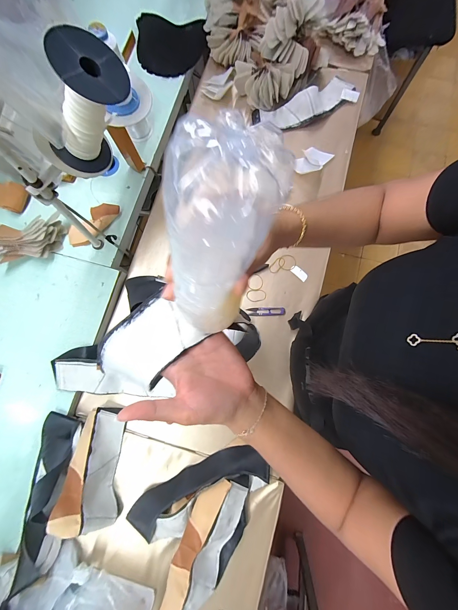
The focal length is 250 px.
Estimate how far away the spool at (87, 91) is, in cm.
39.2
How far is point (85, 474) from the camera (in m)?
0.507
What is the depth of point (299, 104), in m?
0.730
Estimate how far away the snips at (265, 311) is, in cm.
65.6
